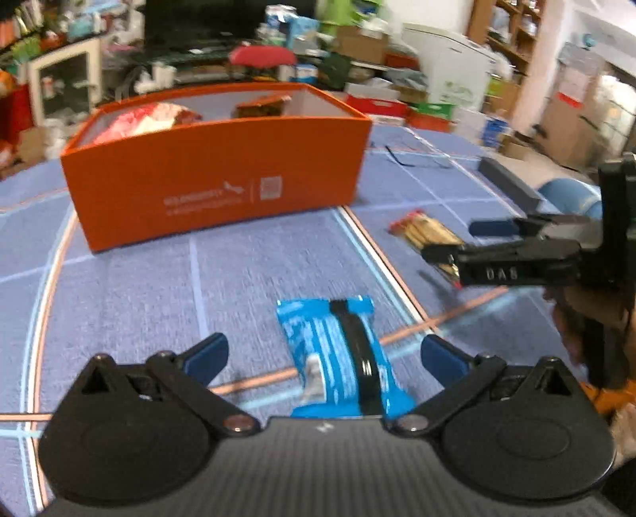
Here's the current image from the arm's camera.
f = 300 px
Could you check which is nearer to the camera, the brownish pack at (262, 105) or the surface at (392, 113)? The brownish pack at (262, 105).
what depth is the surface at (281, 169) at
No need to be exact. 26 cm.
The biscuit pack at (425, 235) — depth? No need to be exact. 29 cm.
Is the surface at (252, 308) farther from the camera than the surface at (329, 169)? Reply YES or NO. NO.
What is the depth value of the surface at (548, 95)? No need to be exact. 262 cm.
